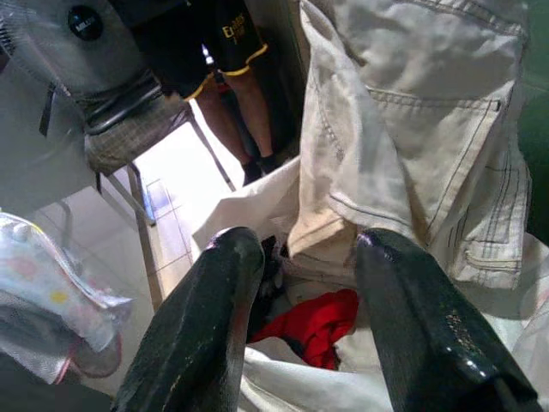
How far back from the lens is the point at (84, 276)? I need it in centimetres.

53.3 cm.

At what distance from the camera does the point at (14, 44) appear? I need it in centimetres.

97.5 cm.

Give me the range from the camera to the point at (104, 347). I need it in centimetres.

53.1 cm.

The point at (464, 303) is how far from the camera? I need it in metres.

0.065 m.

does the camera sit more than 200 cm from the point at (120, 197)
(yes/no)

No.

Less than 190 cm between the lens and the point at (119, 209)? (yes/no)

Yes.

